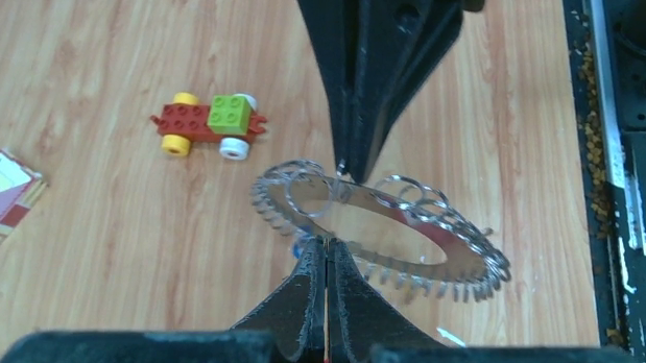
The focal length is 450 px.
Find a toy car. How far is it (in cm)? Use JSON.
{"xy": [223, 123], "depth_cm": 41.8}
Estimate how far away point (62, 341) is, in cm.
3.4
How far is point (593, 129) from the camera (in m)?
0.415
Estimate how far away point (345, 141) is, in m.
0.178
